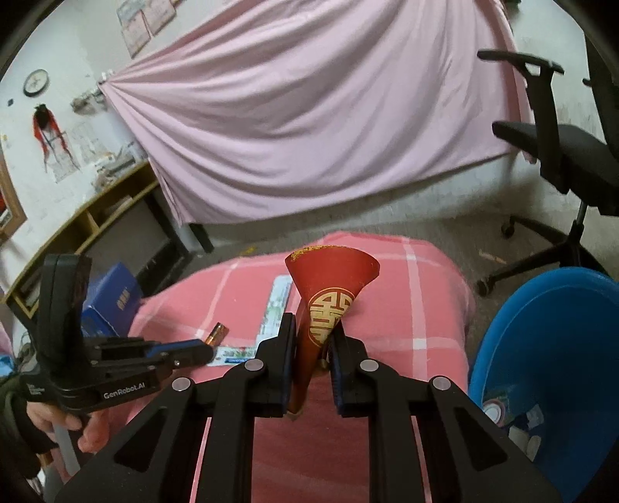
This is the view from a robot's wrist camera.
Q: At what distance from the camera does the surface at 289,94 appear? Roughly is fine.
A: About 71 centimeters
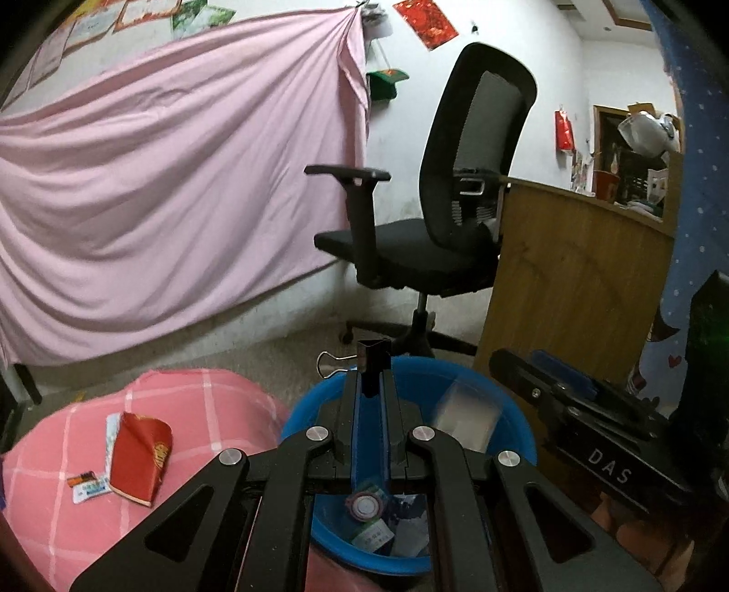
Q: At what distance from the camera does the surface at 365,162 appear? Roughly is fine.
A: About 92 centimeters
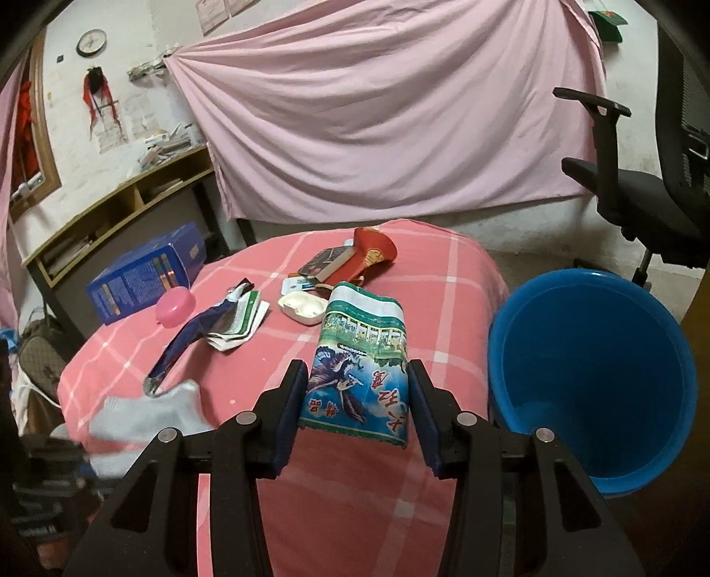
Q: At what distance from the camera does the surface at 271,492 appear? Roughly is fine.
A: About 11 centimeters
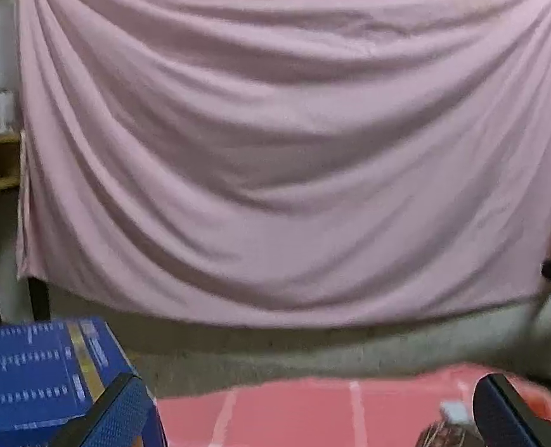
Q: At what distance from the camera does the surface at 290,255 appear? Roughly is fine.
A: About 102 centimeters
